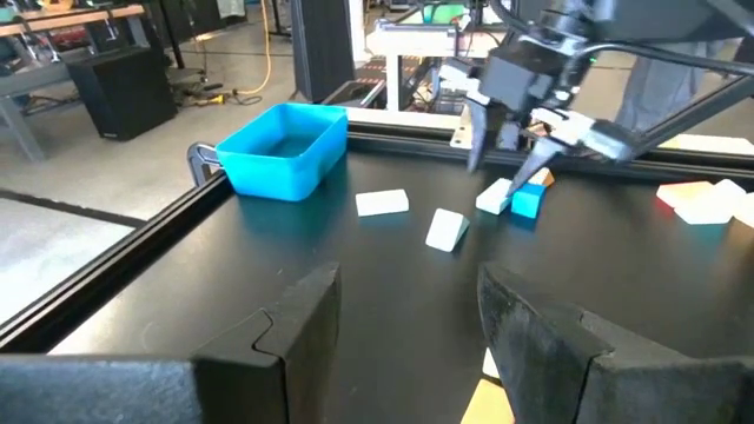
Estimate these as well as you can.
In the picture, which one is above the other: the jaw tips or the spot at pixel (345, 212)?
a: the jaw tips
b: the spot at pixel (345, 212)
b

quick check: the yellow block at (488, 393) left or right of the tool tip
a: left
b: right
b

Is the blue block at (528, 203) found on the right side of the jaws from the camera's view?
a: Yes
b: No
a

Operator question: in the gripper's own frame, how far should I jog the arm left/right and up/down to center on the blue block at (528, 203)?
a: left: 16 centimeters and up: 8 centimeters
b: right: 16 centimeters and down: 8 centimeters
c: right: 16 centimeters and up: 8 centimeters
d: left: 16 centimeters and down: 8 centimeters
b

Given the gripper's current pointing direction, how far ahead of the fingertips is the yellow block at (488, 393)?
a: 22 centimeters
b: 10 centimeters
b

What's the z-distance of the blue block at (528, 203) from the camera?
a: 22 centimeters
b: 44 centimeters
b

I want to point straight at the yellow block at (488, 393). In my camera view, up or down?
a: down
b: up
a

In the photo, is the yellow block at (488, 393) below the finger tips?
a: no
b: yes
b

